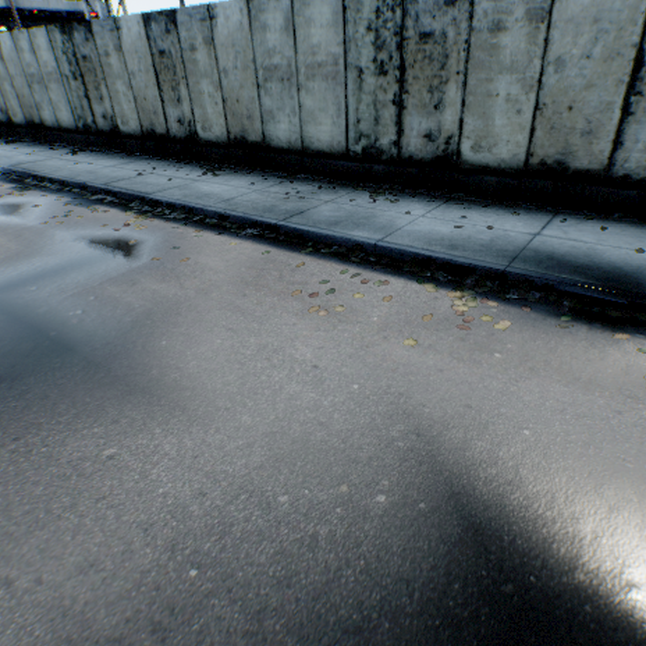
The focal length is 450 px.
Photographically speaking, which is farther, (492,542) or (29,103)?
(29,103)

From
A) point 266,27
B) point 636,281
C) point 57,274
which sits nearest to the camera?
point 636,281

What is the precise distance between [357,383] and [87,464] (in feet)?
7.16

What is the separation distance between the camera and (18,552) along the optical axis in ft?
9.00

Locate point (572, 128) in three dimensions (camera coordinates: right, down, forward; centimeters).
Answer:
(392, -303, 684)

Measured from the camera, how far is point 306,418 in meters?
3.60

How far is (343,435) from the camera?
134 inches

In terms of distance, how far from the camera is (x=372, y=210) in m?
7.81

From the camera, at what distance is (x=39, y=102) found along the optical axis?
53.4 ft

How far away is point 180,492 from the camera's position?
3.05 m

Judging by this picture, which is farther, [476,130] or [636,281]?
[476,130]

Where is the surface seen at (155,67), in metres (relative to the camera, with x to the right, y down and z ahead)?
(-4.35, -6.66, 11.97)

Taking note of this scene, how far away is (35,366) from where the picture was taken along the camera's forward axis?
449 centimetres

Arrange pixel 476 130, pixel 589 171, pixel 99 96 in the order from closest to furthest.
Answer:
pixel 589 171 < pixel 476 130 < pixel 99 96

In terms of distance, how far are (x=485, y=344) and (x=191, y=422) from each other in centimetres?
284

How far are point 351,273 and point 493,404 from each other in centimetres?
295

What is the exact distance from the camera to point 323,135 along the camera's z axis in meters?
9.70

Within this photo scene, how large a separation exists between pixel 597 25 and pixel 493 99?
1642mm

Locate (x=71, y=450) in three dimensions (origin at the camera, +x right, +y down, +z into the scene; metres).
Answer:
(-1.90, 0.97, 3.46)

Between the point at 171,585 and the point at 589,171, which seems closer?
the point at 171,585

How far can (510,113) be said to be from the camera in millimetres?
7295

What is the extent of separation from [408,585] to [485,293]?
3754 mm

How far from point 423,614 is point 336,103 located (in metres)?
9.15
